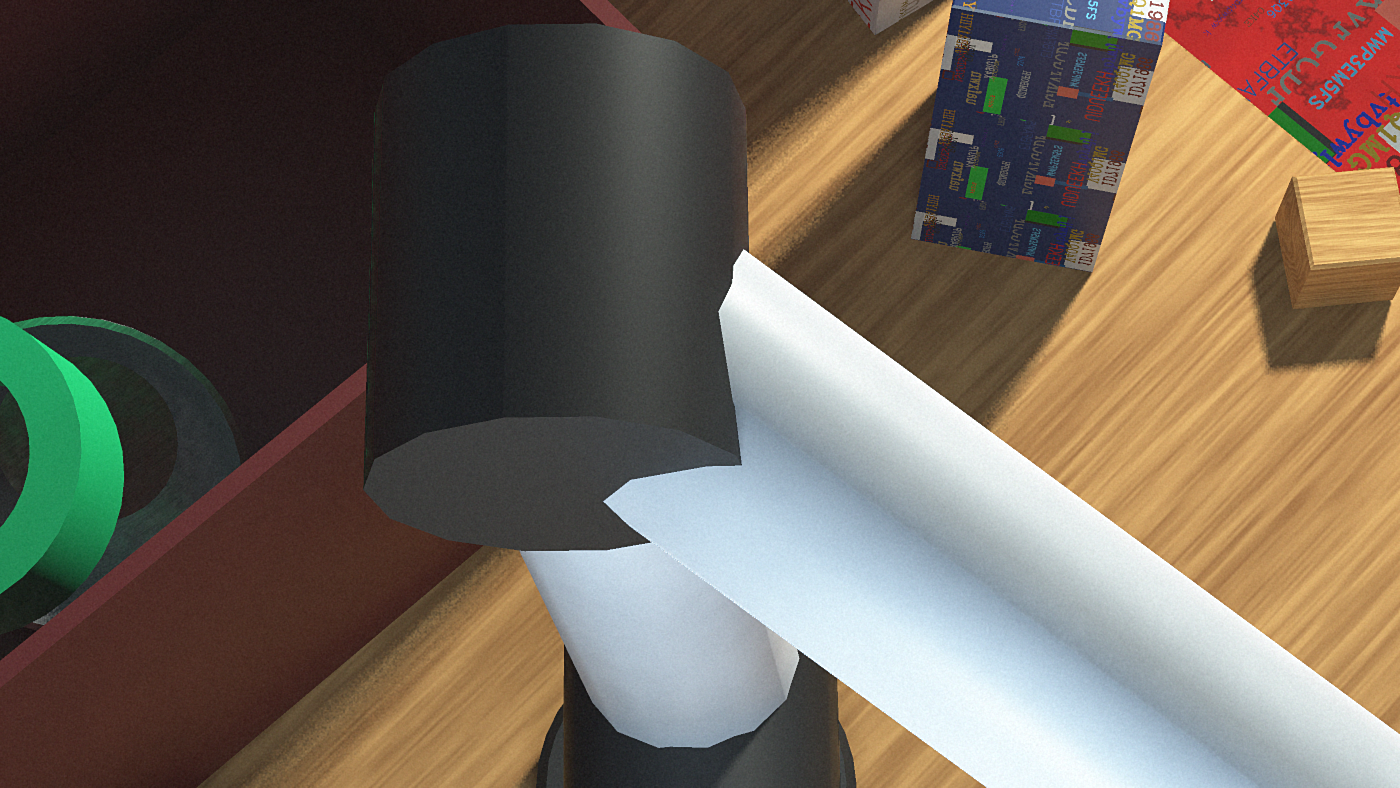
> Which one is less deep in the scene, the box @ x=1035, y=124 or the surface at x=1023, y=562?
surface at x=1023, y=562
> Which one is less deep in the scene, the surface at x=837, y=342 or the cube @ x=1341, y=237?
surface at x=837, y=342
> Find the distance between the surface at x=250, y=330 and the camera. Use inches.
49.9
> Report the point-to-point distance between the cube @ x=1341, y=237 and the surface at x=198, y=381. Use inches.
17.7
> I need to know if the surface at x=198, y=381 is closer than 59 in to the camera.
Yes
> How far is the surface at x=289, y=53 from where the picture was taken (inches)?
51.8
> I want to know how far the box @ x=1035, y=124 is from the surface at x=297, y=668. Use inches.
13.5
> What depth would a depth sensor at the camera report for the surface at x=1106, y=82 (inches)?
44.8
